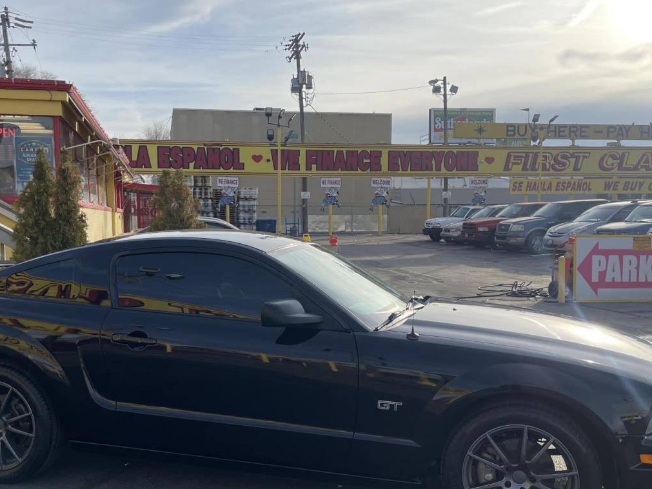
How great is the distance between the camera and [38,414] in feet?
13.2

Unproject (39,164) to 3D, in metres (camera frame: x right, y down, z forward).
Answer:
(-3.48, -0.98, 8.57)

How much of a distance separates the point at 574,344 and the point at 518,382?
55 cm

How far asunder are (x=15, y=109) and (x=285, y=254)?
33.9ft

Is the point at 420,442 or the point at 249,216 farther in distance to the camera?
the point at 249,216

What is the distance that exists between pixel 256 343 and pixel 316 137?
63.7m

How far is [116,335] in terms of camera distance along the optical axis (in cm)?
397

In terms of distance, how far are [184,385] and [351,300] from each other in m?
1.05

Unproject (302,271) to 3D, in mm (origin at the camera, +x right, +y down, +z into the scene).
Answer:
(-137, 157, 4054)

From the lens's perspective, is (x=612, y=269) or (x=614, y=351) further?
(x=612, y=269)

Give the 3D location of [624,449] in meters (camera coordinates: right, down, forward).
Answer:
(1.42, 0.98, 3.41)

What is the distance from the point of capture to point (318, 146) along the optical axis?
106 feet

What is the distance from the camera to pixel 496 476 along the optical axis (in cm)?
356

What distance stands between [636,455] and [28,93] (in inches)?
471

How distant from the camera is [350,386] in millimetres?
3658

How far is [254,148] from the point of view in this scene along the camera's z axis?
31655mm

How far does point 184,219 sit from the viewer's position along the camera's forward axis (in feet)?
37.0

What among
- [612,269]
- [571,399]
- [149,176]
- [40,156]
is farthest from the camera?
[149,176]

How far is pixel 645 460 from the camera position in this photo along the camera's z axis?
134 inches

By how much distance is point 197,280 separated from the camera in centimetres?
406

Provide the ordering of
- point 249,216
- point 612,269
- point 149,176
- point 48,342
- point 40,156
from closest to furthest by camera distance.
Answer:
point 48,342 < point 40,156 < point 612,269 < point 249,216 < point 149,176

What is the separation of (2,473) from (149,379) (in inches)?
44.6

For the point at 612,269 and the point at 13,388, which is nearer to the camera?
the point at 13,388
